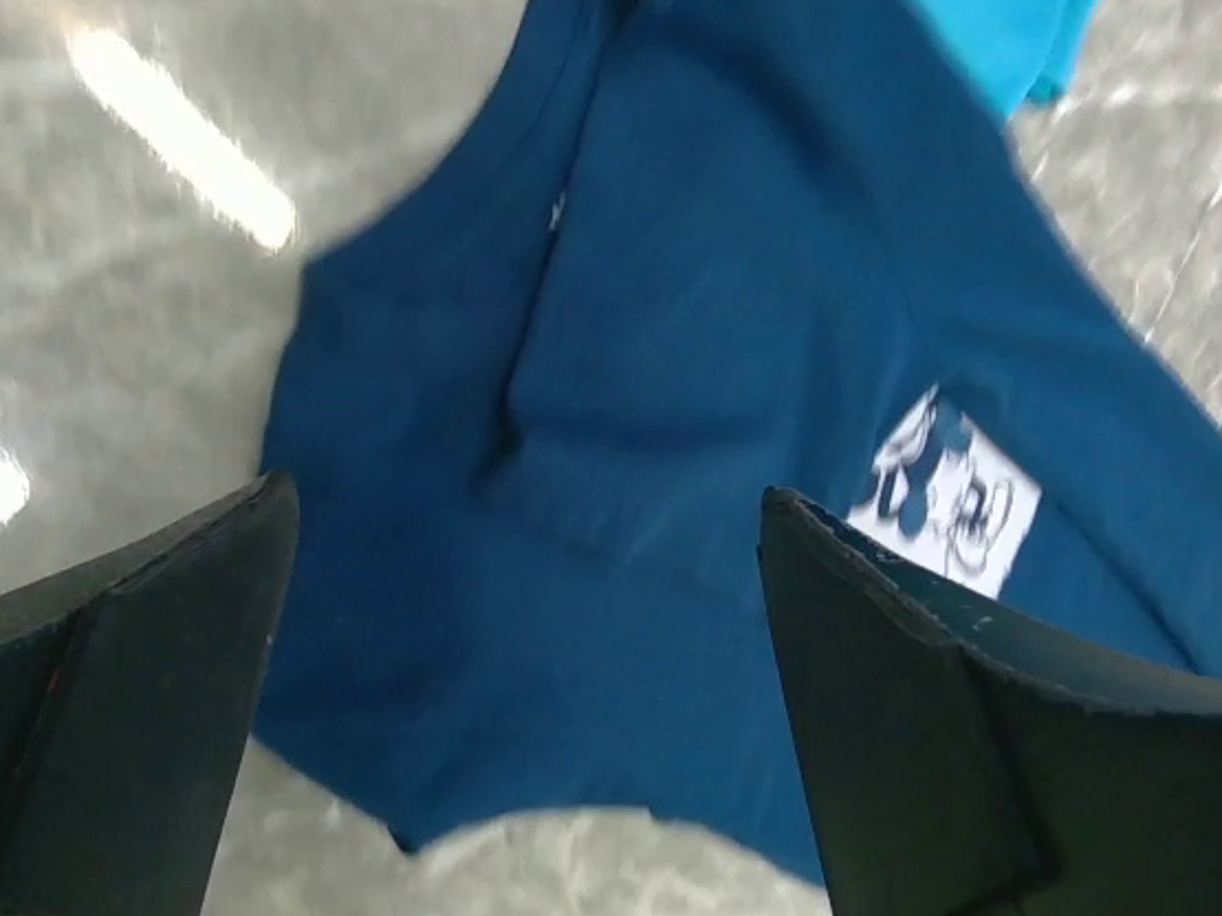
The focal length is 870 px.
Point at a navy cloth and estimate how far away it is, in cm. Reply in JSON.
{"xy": [727, 223], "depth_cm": 31.3}
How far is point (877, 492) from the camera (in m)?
0.376
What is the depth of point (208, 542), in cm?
11.2
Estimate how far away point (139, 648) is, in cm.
9.5
